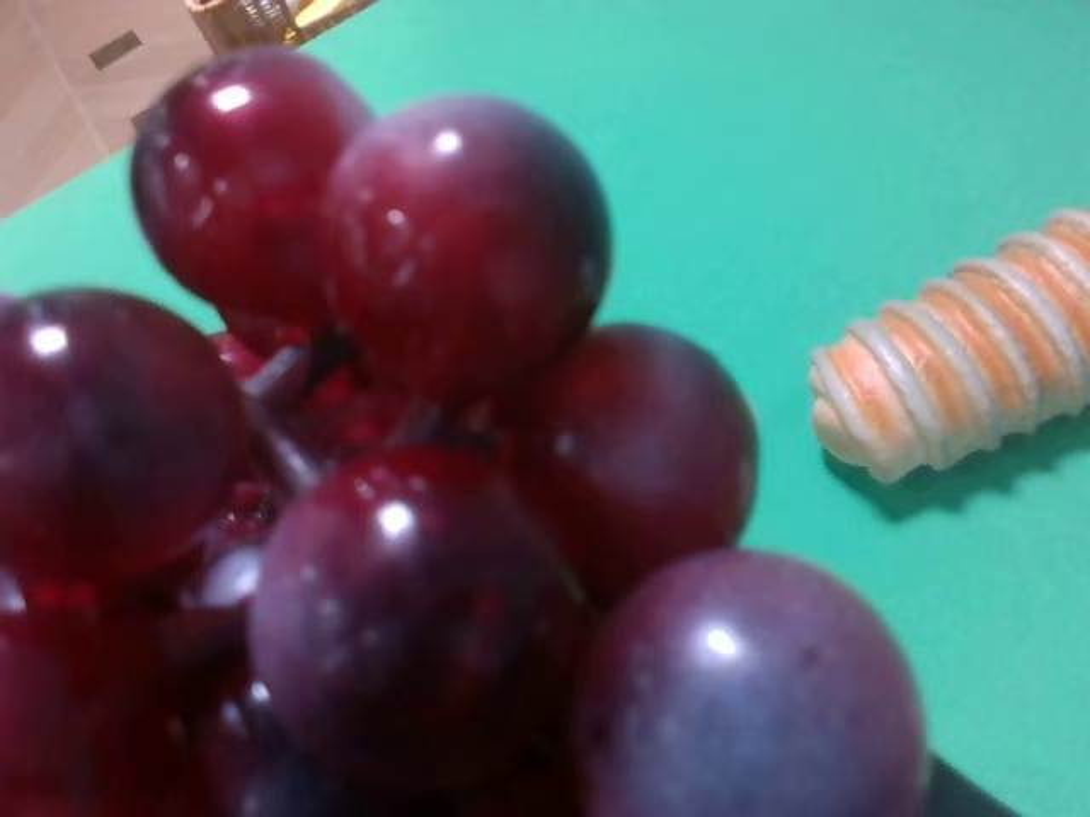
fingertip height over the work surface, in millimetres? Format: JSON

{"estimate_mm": 190}

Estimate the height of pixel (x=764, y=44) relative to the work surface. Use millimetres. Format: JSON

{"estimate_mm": 0}

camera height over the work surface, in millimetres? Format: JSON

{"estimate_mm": 299}

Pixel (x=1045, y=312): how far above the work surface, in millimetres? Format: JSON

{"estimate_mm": 40}

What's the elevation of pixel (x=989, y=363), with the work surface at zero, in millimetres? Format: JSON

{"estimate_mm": 37}

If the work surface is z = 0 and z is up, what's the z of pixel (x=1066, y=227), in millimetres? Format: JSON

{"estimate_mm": 41}

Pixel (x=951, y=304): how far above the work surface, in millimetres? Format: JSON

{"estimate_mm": 40}

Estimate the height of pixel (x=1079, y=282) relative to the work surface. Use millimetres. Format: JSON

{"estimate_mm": 41}

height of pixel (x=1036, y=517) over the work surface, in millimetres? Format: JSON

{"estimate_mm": 0}

